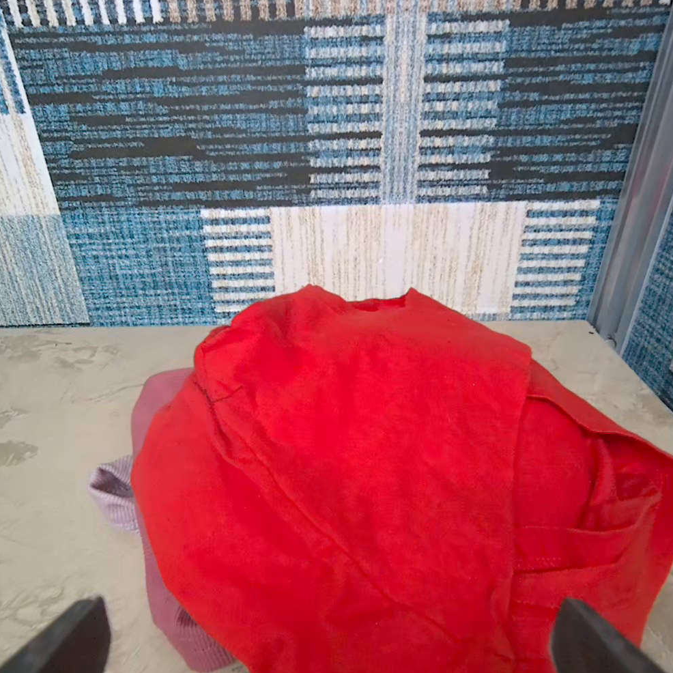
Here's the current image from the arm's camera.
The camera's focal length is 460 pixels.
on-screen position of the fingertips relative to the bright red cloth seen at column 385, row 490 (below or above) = below
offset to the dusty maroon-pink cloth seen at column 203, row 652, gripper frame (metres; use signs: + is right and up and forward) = (-0.054, -0.109, +0.069)
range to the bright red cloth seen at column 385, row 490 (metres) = 0.209
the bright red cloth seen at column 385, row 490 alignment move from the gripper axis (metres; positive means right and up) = (+0.027, -0.052)
